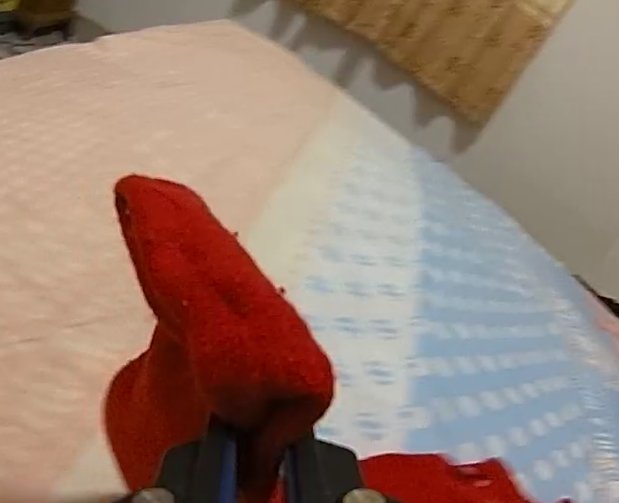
**Please determine whether the surface at <79, 283> is closer to the camera than the surface at <580, 326>.
A) No B) Yes**
B

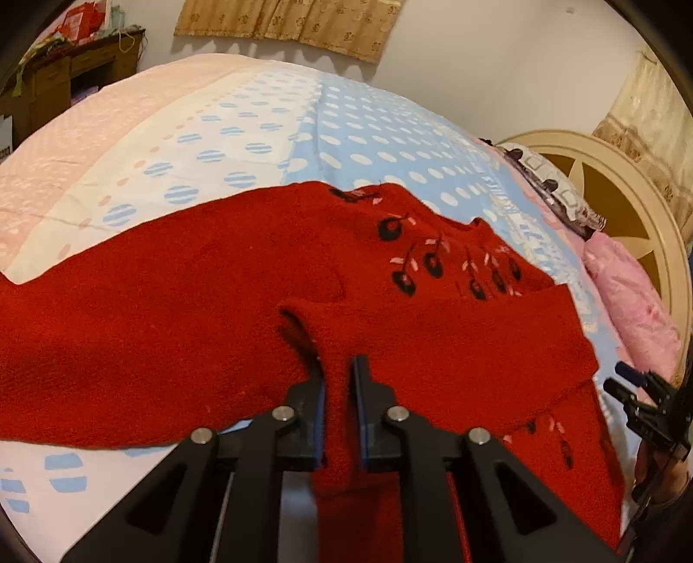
**Please determine whether the surface at <464, 362> is closer to the camera than the surface at <395, 409>.
A) No B) Yes**
A

